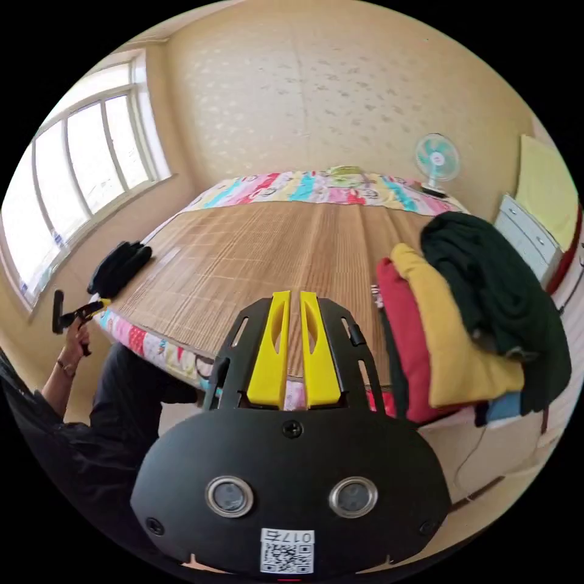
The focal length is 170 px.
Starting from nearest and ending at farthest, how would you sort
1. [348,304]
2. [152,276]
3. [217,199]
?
[348,304] → [152,276] → [217,199]

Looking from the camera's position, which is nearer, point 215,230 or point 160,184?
point 215,230

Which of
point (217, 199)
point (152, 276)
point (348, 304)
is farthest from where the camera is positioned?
point (217, 199)

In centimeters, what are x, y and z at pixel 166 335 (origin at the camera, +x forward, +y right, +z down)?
(37.1, -33.2, 9.9)

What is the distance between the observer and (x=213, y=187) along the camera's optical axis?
1264 mm

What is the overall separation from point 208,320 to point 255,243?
1.074 ft

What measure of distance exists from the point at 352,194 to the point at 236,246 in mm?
706

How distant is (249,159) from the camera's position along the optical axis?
1.203 m

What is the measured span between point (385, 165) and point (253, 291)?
1.493 metres

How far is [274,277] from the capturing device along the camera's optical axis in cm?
45.9

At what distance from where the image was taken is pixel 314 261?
486 millimetres

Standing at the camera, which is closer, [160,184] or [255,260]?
[255,260]

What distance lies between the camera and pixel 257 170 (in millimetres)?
1278

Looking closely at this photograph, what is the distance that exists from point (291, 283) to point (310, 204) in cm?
53.0

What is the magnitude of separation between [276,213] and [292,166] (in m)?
0.887

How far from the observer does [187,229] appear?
0.775 m

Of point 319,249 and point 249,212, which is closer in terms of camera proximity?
point 319,249

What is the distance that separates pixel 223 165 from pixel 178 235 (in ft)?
3.530

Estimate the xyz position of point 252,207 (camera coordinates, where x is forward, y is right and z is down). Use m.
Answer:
(0.811, -0.210, -0.476)

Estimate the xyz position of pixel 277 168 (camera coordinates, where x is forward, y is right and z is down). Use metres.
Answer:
(1.237, -0.124, -1.140)

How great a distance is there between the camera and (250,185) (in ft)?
3.688

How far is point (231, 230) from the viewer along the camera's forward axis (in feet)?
2.199

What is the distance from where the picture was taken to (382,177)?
1.029 meters
